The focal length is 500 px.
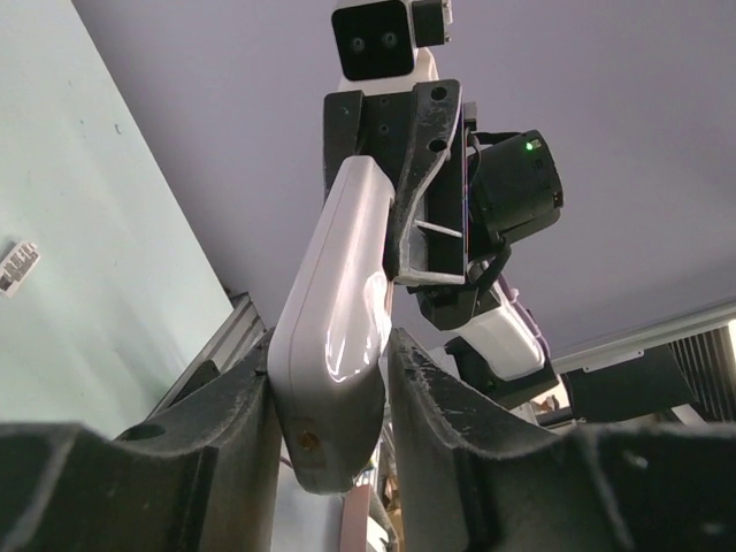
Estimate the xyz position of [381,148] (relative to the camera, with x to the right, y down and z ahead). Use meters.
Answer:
(0.006, -0.065, 0.255)

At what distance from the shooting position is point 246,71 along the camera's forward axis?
737mm

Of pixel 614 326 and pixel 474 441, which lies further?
pixel 614 326

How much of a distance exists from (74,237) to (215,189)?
309 mm

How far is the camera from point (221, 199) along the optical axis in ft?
2.64

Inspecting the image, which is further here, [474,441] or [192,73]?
[192,73]

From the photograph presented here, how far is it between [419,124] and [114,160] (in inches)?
21.24

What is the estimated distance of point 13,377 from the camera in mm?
394

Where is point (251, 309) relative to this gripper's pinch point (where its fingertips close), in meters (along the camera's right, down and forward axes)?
(-0.196, 0.040, 0.707)

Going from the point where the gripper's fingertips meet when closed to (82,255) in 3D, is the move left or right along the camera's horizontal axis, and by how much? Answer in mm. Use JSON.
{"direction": "left", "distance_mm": 300}

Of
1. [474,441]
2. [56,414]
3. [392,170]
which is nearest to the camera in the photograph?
[474,441]

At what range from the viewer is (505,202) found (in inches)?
12.52

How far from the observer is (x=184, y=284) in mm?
691

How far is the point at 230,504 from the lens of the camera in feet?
0.24

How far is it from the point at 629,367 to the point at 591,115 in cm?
51.8

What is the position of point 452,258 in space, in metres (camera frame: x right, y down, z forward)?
(0.041, -0.009, 0.242)

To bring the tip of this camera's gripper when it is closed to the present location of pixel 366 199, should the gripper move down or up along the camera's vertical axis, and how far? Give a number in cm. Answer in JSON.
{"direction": "up", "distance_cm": 4.5}

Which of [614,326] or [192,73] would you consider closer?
[192,73]

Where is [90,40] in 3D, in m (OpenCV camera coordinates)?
(-0.394, -0.333, 0.677)

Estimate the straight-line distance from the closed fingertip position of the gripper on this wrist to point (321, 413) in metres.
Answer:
0.04

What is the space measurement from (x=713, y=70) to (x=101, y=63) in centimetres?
84.6

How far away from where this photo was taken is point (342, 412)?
106 millimetres

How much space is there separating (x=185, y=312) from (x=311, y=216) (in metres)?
0.25

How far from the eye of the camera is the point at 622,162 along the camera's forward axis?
740mm

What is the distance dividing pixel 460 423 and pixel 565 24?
748 millimetres

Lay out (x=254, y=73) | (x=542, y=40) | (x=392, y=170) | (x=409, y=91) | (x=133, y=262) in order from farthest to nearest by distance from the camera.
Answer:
1. (x=254, y=73)
2. (x=542, y=40)
3. (x=133, y=262)
4. (x=409, y=91)
5. (x=392, y=170)

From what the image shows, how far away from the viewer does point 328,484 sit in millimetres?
115
